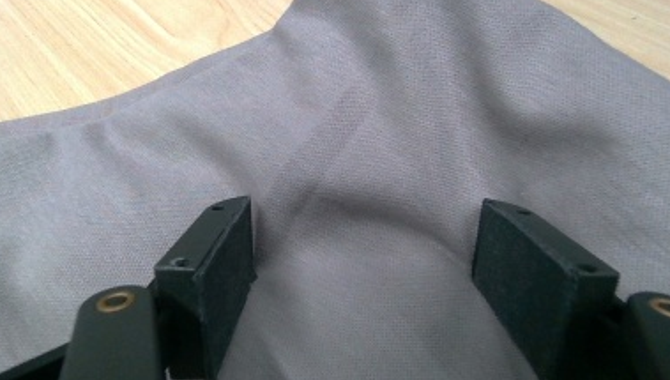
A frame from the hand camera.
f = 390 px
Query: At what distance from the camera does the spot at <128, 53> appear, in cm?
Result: 15.8cm
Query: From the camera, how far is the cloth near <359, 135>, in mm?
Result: 132mm
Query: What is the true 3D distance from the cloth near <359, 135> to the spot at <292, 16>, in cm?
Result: 7.0cm
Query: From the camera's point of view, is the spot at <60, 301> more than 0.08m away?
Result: Yes
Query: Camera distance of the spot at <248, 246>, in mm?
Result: 90mm
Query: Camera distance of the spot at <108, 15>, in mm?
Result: 172mm
